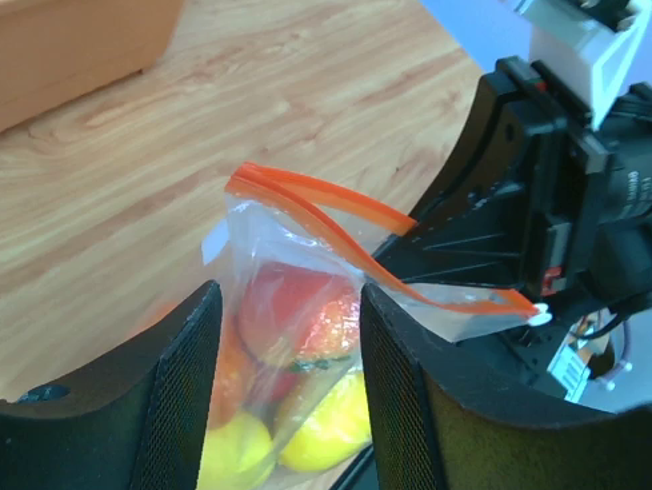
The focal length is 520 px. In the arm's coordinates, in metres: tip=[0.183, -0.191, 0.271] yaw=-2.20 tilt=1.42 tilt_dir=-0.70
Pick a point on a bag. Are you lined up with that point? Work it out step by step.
Bag: at (291, 266)
Spot straight below the gripper: (141, 432)
Gap right in the picture ≈ 0.030 m
Gap up in the picture ≈ 0.045 m
Picture right, in the arm's axes = (cos(yaw), sin(yaw)) = (cos(-2.20), sin(-2.20)) = (-0.589, -0.808)
Picture up, in the arm's axes = (-sin(yaw), cos(yaw)) = (0.808, -0.589)
Move = gap right * picture right + gap up * picture up = 0.030 * (-0.589, -0.808) + 0.045 * (0.808, -0.589) = (0.019, -0.051) m
New position = tip + move = (0.183, -0.191) + (0.019, -0.051) = (0.202, -0.242) m
Length of the move = sqrt(0.019^2 + (-0.051)^2) = 0.054 m
Lined up (within 0.02 m)? 0.054 >= 0.02, so no
